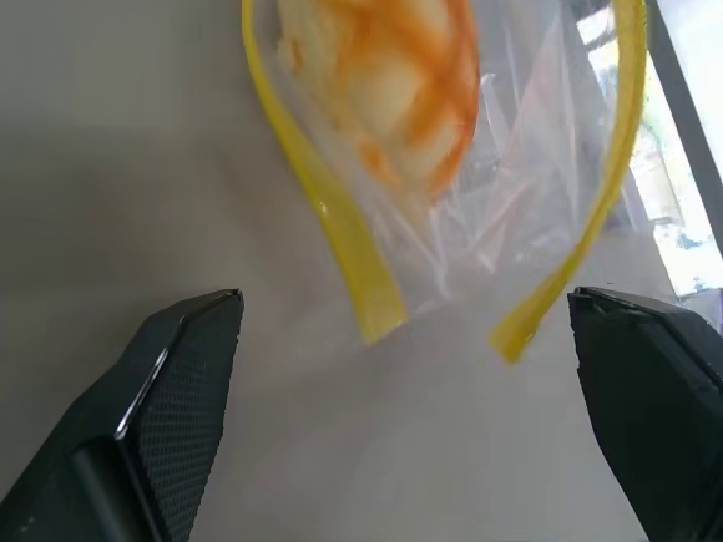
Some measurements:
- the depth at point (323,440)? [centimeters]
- 11.6 cm
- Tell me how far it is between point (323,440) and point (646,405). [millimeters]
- 70 mm
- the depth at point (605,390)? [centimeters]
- 8.6 cm
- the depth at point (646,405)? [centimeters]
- 7.4 cm
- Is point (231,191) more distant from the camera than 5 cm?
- yes
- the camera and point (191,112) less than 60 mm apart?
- no
